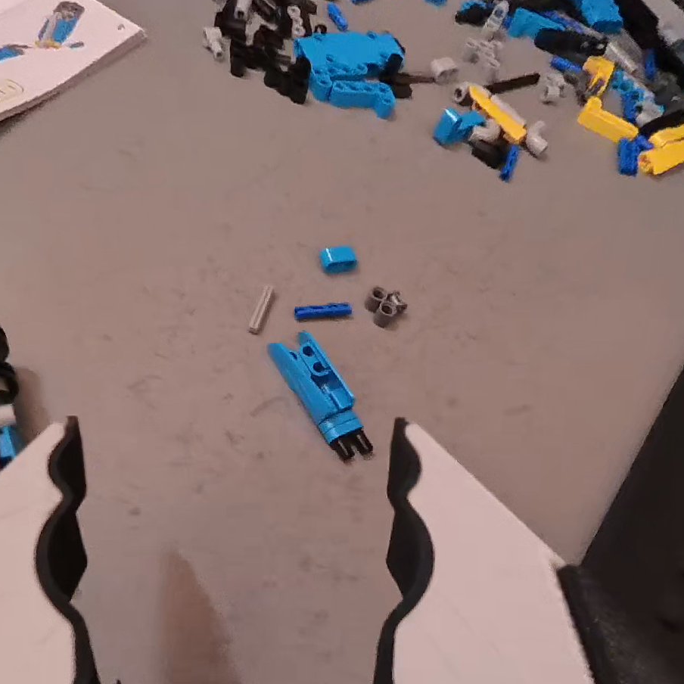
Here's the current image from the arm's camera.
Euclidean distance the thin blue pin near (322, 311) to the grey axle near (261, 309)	1 inch
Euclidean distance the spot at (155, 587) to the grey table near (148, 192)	7 inches
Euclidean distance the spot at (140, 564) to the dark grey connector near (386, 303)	6 inches
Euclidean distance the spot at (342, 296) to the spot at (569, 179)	6 inches
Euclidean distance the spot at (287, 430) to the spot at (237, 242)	4 inches
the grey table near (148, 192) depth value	11 inches
